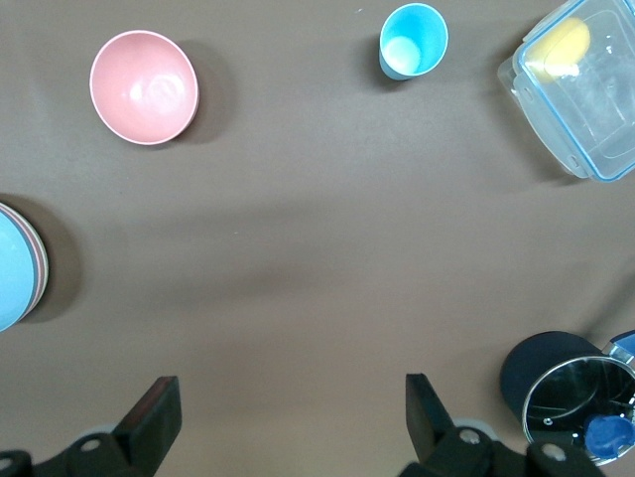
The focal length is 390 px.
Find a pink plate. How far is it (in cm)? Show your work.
Position in the image: (144, 86)
Edge pixels: (106, 124), (181, 50)
Apparent size = sqrt((181 - 106)^2 + (124 - 50)^2) = 105 px
Actual size: about 13.8 cm
Distance from the camera = focal length * actual size / apparent size = 390 * 13.8 / 105 = 51.3 cm
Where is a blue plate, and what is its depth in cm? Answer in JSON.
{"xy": [16, 258], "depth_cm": 53.4}
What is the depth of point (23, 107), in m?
0.533
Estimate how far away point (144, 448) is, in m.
0.119
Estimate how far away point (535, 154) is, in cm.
53.0
